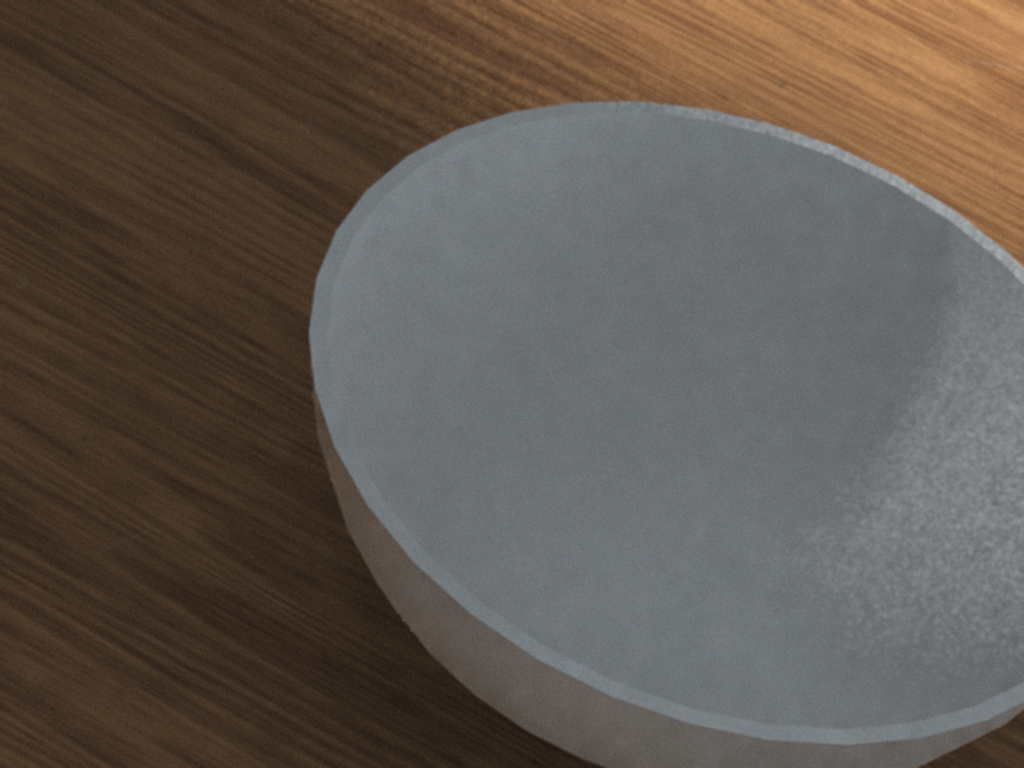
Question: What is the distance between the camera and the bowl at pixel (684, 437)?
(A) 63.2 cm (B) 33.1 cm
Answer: (A)

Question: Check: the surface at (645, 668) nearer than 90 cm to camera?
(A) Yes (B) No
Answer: (A)

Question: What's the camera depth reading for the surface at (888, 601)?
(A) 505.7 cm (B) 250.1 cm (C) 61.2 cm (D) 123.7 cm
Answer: (C)

